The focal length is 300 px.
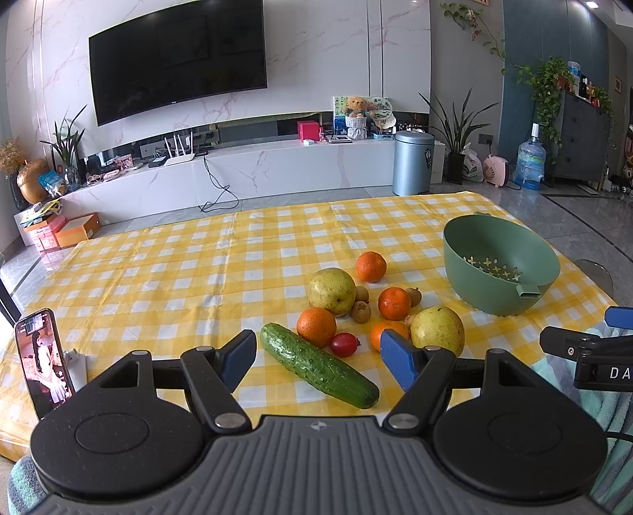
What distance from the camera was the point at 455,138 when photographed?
1.891 meters

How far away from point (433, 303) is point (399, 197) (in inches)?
15.83

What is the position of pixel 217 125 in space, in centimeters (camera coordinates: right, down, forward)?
(-69.0, -96.0, 179.5)

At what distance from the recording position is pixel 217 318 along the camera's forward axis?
39.4 cm

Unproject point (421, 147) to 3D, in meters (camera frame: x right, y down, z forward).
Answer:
(0.618, -0.695, 1.588)

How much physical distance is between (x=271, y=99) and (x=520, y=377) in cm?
205.8

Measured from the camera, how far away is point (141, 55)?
1282mm

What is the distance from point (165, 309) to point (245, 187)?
1514 millimetres

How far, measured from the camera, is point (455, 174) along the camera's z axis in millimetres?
2012

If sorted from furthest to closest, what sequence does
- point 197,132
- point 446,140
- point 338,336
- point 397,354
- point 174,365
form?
point 446,140 > point 197,132 > point 338,336 > point 397,354 > point 174,365

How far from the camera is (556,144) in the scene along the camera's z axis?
1.863m

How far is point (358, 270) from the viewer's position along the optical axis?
0.443m

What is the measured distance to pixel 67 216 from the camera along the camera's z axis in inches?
62.90

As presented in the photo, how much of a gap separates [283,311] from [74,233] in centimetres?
196.2

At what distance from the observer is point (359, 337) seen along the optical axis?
1.184 feet

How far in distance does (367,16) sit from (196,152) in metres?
1.529

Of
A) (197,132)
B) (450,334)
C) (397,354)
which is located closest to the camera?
(397,354)

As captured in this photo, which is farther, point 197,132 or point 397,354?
point 197,132

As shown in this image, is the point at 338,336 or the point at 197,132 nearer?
the point at 338,336

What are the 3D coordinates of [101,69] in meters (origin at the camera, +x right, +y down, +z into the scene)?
(-1.453, -1.307, 1.240)

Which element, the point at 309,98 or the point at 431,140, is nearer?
the point at 431,140

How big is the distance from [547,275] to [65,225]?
2.529 meters

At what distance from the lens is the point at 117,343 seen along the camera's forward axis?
348 mm
